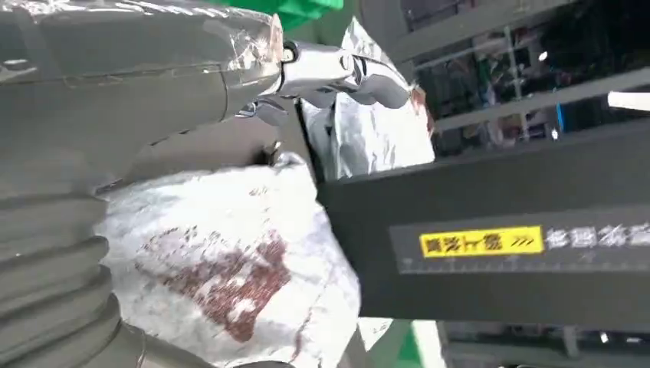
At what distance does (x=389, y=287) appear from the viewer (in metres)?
0.354

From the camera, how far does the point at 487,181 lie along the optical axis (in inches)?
11.04

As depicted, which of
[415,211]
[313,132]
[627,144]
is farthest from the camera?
[313,132]

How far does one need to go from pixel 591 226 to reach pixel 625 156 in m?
0.057

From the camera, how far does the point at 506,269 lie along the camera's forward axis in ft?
0.957

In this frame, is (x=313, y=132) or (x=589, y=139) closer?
(x=589, y=139)

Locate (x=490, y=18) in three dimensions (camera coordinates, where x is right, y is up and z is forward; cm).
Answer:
(101.8, 102.9, 202.4)

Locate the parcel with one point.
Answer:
(229, 261)

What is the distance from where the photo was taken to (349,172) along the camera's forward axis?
441mm

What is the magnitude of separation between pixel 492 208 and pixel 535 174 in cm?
4.3

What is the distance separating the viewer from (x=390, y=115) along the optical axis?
50.8 cm

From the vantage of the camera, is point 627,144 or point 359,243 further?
point 359,243

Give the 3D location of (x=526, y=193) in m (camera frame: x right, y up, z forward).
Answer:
(0.164, -0.006, 0.269)

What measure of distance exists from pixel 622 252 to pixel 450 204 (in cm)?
12.7

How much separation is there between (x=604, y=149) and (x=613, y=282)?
10.6cm

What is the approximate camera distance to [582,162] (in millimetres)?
246

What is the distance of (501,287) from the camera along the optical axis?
0.297 m

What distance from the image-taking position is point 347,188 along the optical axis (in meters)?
0.350
